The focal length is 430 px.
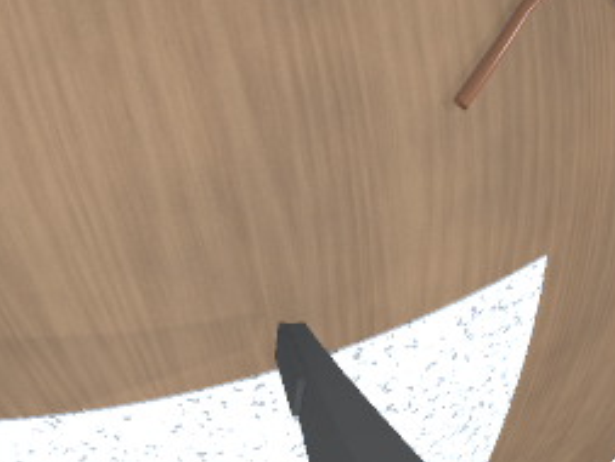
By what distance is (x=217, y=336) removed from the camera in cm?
12.0

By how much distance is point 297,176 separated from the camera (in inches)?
4.18

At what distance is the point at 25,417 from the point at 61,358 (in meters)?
0.04

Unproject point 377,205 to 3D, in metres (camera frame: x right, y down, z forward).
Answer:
(0.020, -0.007, 0.118)

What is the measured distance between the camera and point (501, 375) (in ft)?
0.59

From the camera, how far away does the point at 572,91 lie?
130 mm

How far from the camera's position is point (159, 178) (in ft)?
0.31

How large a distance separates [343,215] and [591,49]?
0.12 meters

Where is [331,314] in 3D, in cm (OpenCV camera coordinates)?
(0.8, 2.5, 12.9)

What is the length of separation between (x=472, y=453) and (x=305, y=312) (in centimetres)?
16.8

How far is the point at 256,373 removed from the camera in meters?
0.13

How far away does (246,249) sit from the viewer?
110 mm

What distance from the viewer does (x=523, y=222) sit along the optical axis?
0.14 meters

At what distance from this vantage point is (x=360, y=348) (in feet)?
0.46

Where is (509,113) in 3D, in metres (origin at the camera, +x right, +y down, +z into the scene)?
(0.065, -0.033, 0.122)

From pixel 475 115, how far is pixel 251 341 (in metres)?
0.09
